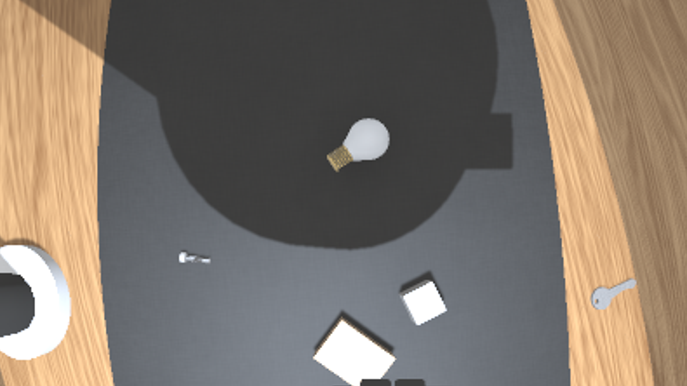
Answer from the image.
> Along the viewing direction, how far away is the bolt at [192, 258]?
0.336 meters, roughly.
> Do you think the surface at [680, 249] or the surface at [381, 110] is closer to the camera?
Pretty sure it's the surface at [381, 110].
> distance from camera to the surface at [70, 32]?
The depth is 0.364 meters.
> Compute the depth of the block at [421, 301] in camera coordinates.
0.318 meters or so.
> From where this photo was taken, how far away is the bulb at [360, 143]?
0.327 meters from the camera.
